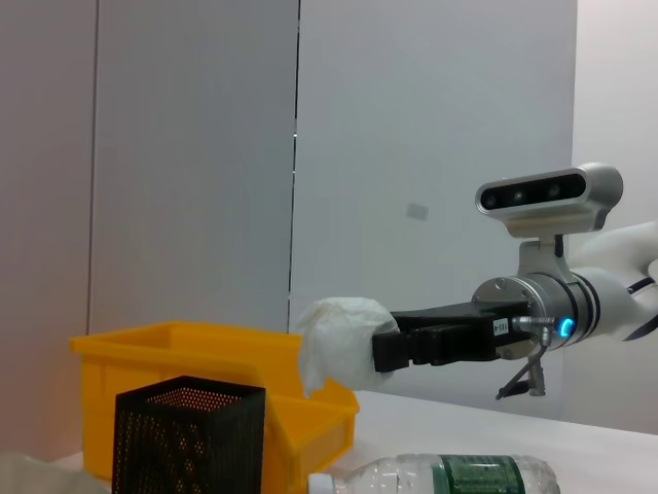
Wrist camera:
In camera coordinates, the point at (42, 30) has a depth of 557mm.
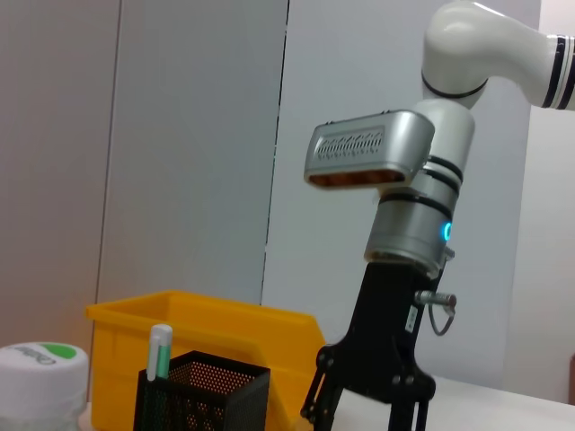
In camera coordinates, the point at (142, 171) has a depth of 642mm.
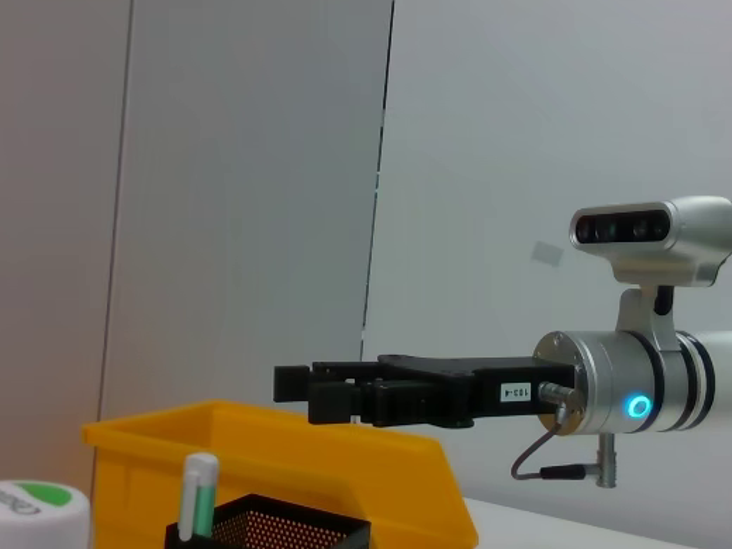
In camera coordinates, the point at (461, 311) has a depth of 918mm.
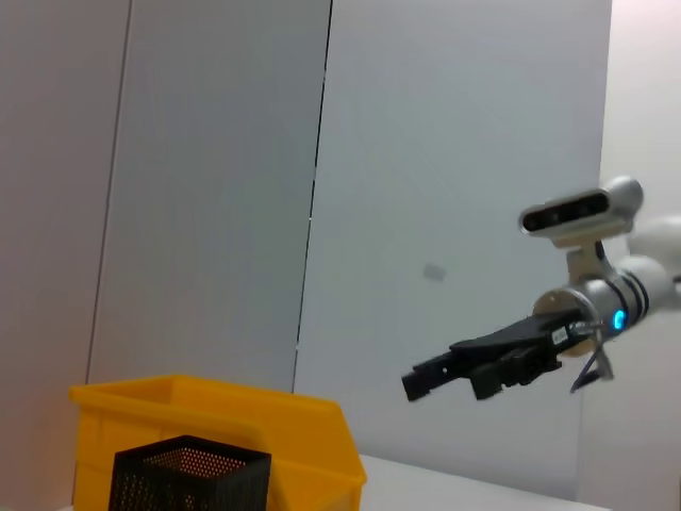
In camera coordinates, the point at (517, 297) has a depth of 863mm.
